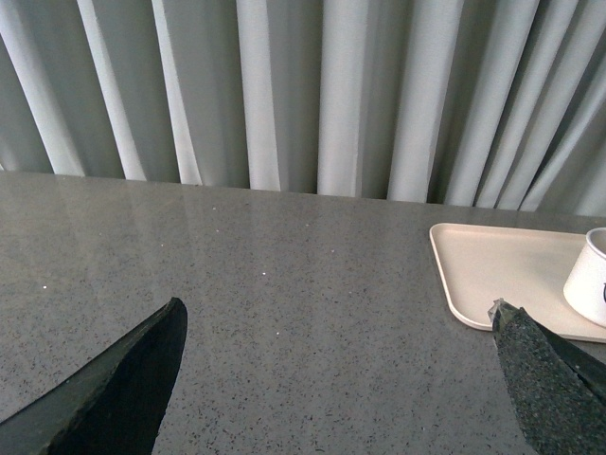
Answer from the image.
Relative to my gripper, is the mug on the left or the right? Answer in a sentence. -> Pretty sure it's right.
What is the projected distance from the fingertips to the mug along the approach direction? Tell me briefly. -> Estimated 246 mm.
